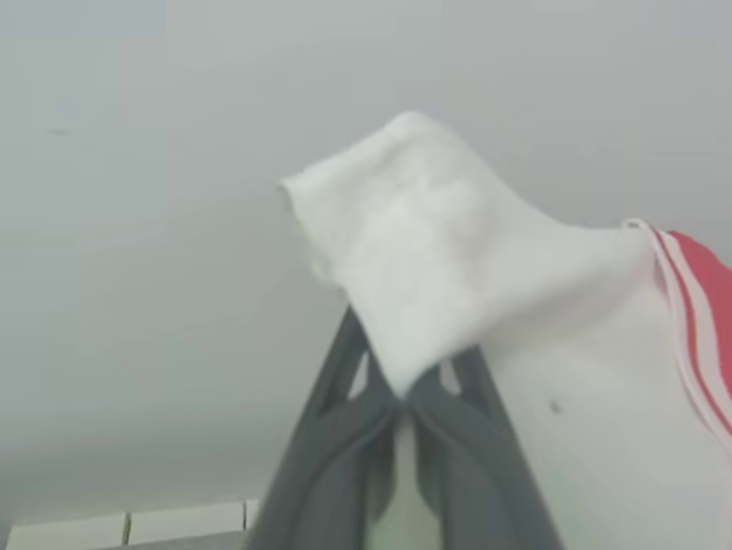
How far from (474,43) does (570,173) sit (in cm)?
9.5

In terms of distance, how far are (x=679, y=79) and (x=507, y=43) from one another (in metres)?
0.095

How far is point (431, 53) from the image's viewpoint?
335mm

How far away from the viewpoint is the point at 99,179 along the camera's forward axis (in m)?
0.382

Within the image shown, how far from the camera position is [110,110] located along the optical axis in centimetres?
35.7

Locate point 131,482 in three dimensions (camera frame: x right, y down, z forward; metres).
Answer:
(-0.176, 0.156, 0.548)

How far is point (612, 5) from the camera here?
319 millimetres

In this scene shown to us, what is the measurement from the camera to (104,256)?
0.414 m

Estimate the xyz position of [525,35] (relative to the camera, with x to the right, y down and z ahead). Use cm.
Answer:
(7.7, -11.7, 32.9)

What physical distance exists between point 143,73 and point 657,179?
0.912 ft

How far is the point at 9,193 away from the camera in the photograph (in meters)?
0.388

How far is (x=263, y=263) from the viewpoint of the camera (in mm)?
417

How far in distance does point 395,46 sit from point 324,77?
39mm

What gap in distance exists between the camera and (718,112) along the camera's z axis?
0.354 metres

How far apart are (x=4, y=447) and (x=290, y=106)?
347mm

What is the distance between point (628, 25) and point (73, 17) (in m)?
0.262

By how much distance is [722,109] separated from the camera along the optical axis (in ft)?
1.157

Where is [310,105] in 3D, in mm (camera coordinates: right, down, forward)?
(-28, -86, 353)
